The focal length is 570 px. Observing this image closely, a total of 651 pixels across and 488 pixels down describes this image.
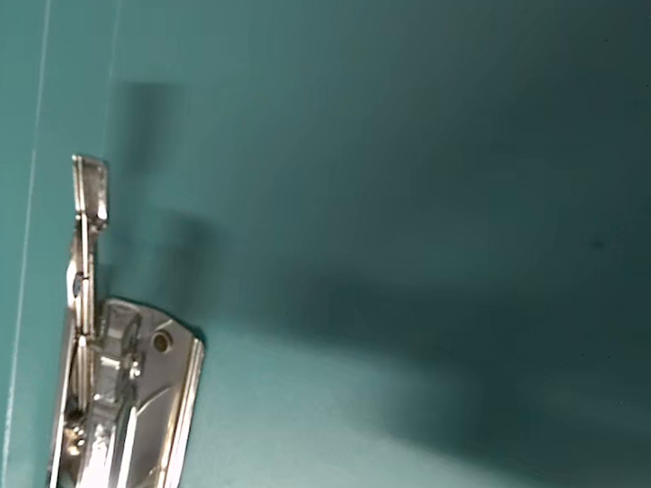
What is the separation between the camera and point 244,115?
0.117 m

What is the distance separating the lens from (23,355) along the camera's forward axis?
0.142 meters

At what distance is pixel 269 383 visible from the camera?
0.124 metres

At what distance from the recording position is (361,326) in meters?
0.118

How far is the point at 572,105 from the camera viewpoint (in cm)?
10.5

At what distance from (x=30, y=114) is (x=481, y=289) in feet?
0.356

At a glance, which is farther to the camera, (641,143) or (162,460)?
(162,460)

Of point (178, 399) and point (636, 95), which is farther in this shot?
point (178, 399)

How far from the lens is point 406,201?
0.371 feet

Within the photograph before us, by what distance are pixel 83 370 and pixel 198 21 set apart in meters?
0.082

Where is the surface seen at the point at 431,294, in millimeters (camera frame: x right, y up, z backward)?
(18, -9, -114)

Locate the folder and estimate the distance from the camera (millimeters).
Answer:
[549, 55], 105 millimeters

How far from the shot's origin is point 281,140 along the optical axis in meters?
0.117

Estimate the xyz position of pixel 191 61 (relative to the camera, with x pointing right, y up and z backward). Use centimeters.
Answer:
(-2.9, 3.6, -11.9)

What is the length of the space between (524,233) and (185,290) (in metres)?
0.069

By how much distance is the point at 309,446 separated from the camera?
124 millimetres
